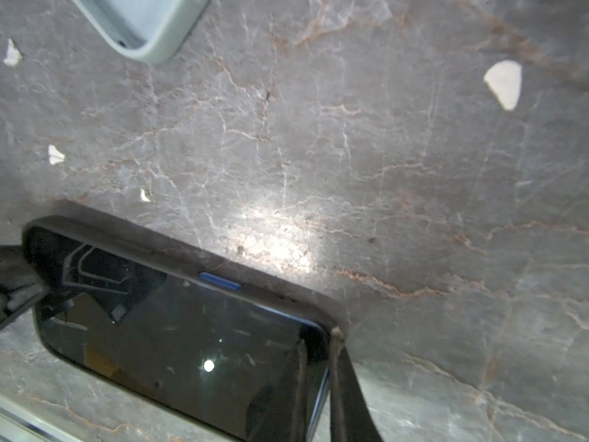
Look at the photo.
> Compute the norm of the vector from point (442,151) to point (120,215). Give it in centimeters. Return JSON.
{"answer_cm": 13.5}
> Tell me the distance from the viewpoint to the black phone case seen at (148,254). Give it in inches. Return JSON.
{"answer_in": 4.5}
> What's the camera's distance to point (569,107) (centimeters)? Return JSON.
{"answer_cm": 6.0}
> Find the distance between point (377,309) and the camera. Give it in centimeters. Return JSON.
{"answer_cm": 9.3}
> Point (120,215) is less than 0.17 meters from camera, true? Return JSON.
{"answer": true}
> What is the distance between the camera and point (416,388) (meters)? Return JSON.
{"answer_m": 0.097}
